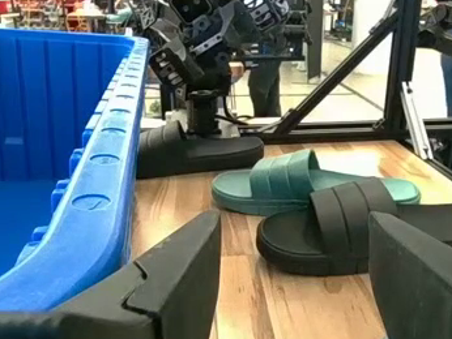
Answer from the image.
**Question:** The black slide near (x=314, y=241) is the target. How far do I shift sideways and vertically to align (millimetres)?
**Answer:** Right: 39mm / down: 163mm

**Question:** How far do I need to slide sideways to line up with the sage green slide near (x=267, y=189) (millimetres)?
**Answer:** Left: 7mm

**Question:** How far ahead of the fingertips is the black slide near (x=314, y=241), measured along the gripper's pointing direction (millimetres)?
**Answer:** 267mm

**Question:** Let me know the depth of the sage green slide near (x=267, y=189). Measure in millimetres.
**Answer:** 502mm

